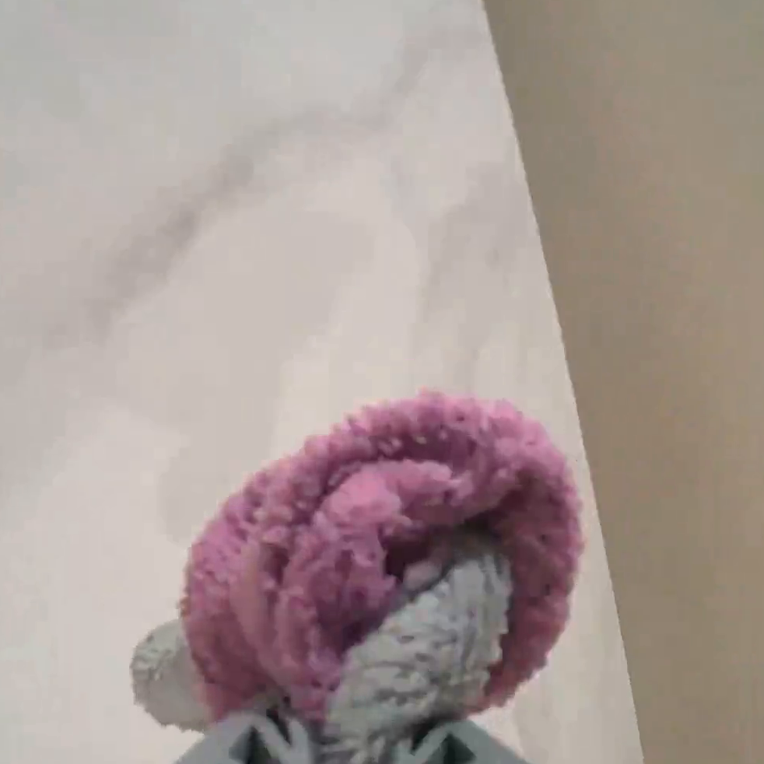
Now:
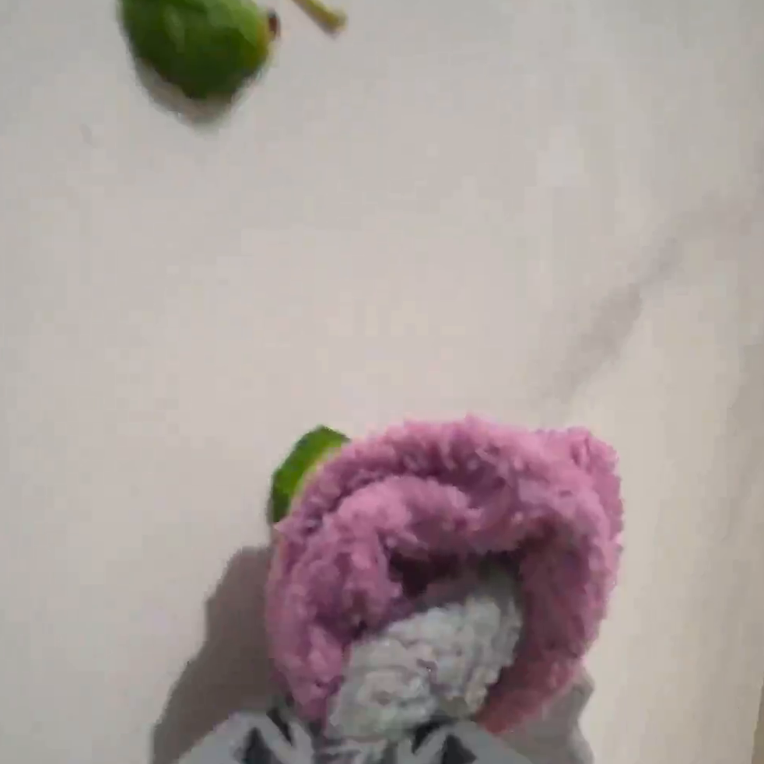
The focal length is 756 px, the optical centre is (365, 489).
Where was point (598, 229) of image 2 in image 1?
[99, 175]
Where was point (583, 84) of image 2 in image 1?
[29, 59]
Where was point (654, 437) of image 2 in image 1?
[279, 340]
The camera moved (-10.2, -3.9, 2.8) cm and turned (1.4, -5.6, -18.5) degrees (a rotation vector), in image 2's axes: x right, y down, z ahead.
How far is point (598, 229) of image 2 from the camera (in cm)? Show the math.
Match in image 1: (99, 175)
Lens distortion: too large to triangulate
Estimated depth: about 23.2 cm
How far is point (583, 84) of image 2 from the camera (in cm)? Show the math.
Match in image 1: (29, 59)
Lens distortion: too large to triangulate
Estimated depth: about 21.2 cm
